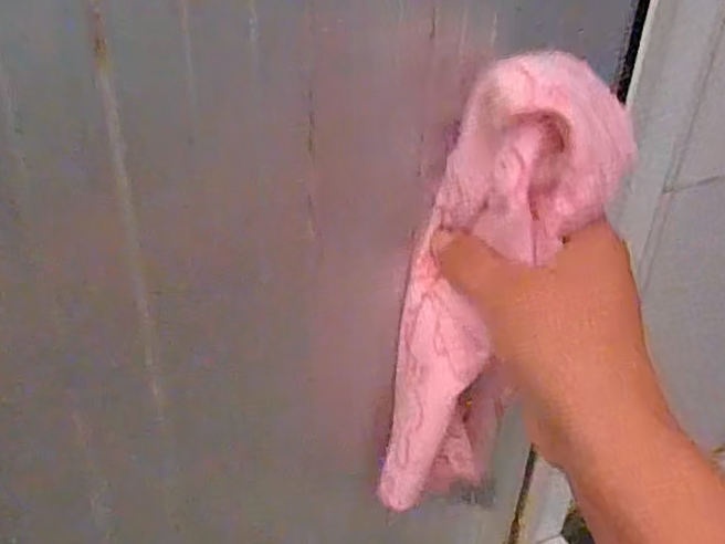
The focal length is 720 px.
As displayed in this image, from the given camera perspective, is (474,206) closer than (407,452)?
Yes

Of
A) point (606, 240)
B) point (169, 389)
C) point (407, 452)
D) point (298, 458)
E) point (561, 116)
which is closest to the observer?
point (561, 116)

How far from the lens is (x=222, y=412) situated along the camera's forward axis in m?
0.55

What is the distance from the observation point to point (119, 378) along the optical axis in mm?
489

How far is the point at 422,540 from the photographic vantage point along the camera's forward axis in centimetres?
63.2

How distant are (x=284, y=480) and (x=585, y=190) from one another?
398mm

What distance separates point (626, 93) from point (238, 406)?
0.36 metres

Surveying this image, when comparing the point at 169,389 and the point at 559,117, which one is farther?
the point at 169,389

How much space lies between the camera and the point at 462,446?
0.34 meters

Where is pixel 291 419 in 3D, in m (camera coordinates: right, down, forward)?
(-0.059, 0.122, 0.593)

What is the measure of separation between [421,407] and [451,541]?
0.39 meters

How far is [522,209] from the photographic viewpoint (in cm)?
27.0

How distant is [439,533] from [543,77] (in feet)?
1.62

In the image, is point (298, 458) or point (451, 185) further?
point (298, 458)

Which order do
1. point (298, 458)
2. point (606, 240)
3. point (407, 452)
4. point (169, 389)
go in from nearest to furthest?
point (606, 240) → point (407, 452) → point (169, 389) → point (298, 458)

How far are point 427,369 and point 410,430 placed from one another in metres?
0.03

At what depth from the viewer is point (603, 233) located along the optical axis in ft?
0.94

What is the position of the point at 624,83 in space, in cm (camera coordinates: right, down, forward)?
(16.2, -11.7, 44.4)

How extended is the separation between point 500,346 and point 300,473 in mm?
343

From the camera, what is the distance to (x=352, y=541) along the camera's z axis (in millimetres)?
596

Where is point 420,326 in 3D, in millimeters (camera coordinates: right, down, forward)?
(25, 24, 313)

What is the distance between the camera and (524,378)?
277 millimetres

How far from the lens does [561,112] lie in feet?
0.81
